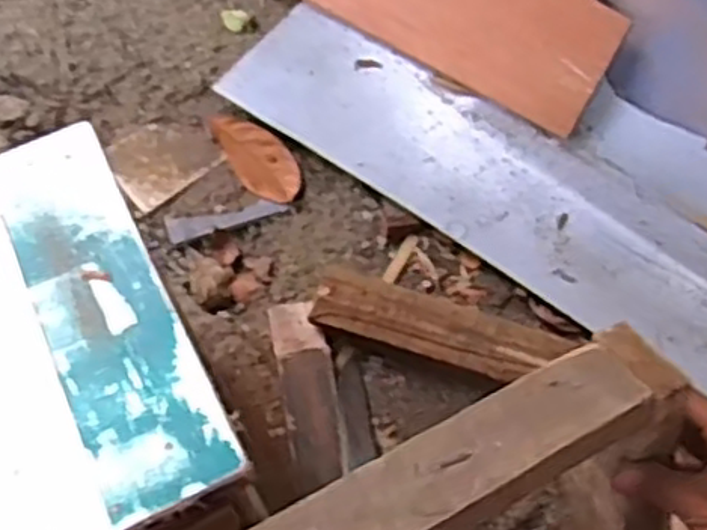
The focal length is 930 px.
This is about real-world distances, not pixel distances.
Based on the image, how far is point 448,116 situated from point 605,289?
0.947ft

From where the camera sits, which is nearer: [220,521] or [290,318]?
[220,521]

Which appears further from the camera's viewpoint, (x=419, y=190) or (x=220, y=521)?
(x=419, y=190)

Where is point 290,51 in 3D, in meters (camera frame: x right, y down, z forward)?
(-0.076, -0.266, 1.167)

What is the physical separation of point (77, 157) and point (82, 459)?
8.58 inches

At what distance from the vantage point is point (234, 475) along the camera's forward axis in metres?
0.54

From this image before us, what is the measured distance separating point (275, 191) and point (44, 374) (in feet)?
1.83

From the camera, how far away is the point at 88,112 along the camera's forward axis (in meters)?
1.20

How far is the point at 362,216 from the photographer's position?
1081 mm

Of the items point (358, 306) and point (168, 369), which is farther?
point (358, 306)

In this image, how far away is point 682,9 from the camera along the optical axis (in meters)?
1.05

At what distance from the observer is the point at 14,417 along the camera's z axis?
576 millimetres

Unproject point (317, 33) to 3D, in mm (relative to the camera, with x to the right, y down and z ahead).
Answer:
(-43, -292, 1177)

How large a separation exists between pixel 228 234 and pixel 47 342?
0.51 metres

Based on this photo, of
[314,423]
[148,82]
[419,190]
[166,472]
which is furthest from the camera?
[148,82]

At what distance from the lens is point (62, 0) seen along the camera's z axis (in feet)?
4.11

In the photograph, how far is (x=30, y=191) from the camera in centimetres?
65.3

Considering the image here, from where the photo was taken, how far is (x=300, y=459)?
35.43 inches

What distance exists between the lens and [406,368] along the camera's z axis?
98.3cm

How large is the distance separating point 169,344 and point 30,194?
0.16m

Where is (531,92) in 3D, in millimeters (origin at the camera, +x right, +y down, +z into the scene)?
(218, -210, 1115)

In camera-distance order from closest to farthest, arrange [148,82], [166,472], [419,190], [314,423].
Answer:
[166,472]
[314,423]
[419,190]
[148,82]

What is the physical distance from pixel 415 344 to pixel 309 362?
109mm
